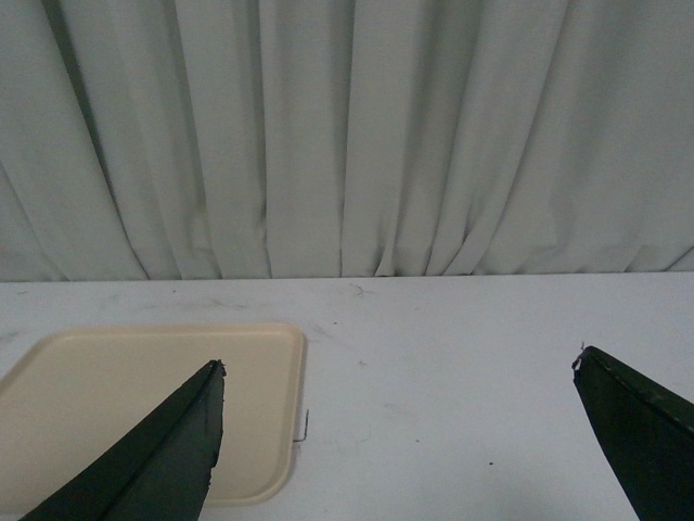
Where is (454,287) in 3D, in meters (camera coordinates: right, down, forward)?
(0.148, 0.030, 0.596)

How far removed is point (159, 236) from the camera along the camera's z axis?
563 mm

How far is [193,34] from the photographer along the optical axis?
1.347ft

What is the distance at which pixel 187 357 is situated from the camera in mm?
477

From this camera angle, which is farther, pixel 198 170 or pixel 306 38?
pixel 198 170

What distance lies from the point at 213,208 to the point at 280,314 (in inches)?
6.09

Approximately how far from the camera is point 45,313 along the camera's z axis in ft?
1.812

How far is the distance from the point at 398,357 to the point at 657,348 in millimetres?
298

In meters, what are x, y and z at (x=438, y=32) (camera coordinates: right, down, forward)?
(0.092, -0.237, 0.436)

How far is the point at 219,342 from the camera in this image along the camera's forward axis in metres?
0.497

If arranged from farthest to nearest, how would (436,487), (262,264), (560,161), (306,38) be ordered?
1. (262,264)
2. (560,161)
3. (306,38)
4. (436,487)

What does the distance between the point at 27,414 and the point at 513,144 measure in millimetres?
571

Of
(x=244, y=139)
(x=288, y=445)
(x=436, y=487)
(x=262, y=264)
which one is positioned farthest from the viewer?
(x=262, y=264)

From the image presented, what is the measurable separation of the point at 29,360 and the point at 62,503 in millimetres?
519

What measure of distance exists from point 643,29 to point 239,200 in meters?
0.466

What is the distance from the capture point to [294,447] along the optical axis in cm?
37.8

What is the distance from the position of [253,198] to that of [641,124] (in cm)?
45.5

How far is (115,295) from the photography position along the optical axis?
583 millimetres

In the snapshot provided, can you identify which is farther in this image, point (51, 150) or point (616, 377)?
point (51, 150)

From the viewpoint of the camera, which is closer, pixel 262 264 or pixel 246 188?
pixel 246 188

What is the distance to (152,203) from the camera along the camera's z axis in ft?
1.751

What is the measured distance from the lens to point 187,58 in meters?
0.422

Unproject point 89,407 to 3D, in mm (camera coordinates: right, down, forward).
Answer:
(-252, 139, 418)
